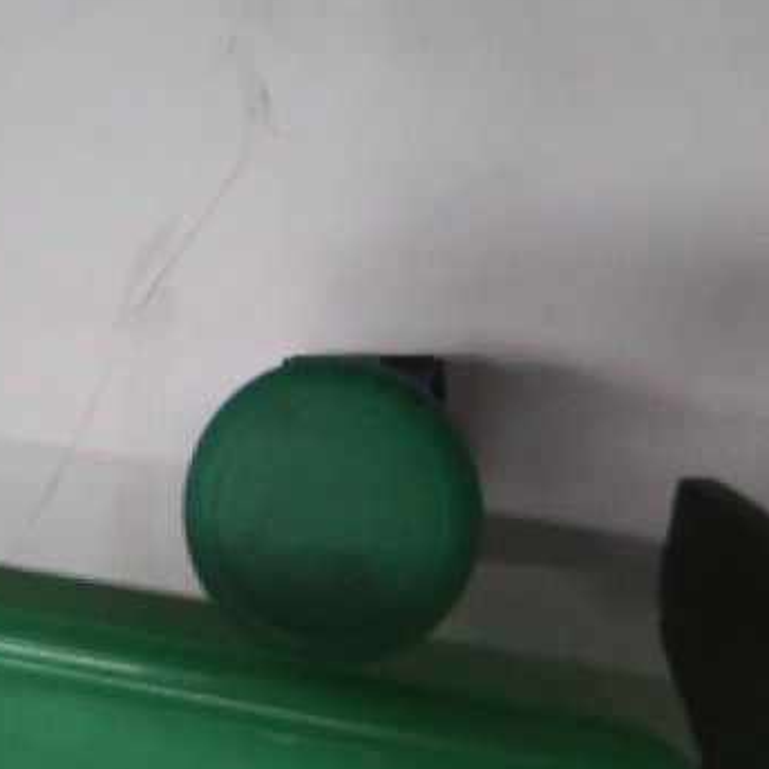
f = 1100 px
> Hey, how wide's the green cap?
roughly 0.04 m
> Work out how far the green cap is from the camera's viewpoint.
roughly 0.14 m
